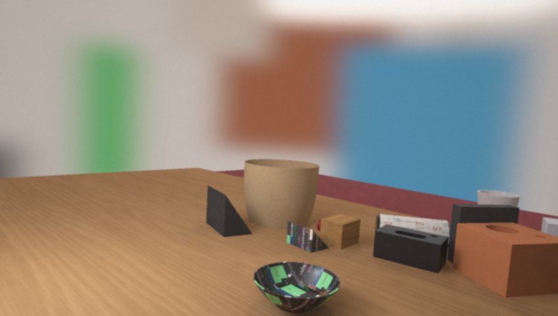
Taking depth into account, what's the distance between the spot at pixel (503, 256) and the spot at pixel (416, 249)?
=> 12.4 centimetres
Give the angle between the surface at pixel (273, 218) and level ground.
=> 77°
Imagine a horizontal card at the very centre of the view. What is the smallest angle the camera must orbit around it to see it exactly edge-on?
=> 5°
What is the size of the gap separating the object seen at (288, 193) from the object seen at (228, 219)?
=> 3.1 centimetres
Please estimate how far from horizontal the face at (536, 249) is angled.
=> 90°
